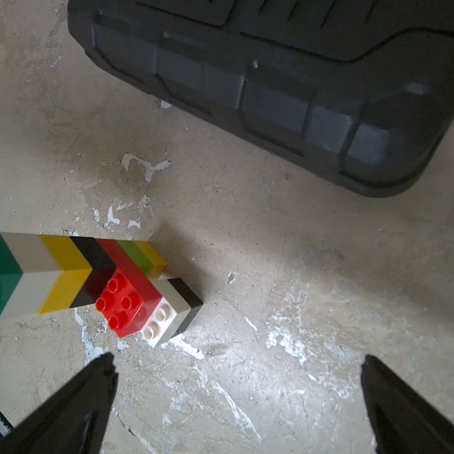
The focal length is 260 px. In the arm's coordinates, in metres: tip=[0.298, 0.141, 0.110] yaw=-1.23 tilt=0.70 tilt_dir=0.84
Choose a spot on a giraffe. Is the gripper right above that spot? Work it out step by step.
Giraffe: at (59, 274)
Spot straight below the gripper: (285, 318)
Gap right in the picture ≈ -0.104 m
Gap up in the picture ≈ 0.030 m
Picture right, in the arm's axes = (cos(yaw), sin(yaw)) = (cos(-1.23), sin(-1.23)) = (0.334, -0.942)
Picture up, in the arm's axes = (-sin(yaw), cos(yaw)) = (0.942, 0.334)
Move = gap right · picture right + gap up · picture up = -0.104 · (0.334, -0.942) + 0.030 · (0.942, 0.334) = (-0.006, 0.108) m
Goal = tip + move = (0.298, 0.141) + (-0.006, 0.108) = (0.292, 0.249) m
Length of the move = √((-0.006)² + 0.108²) = 0.108 m
Lined up (within 0.02 m)? 0.108 ≥ 0.02, so no
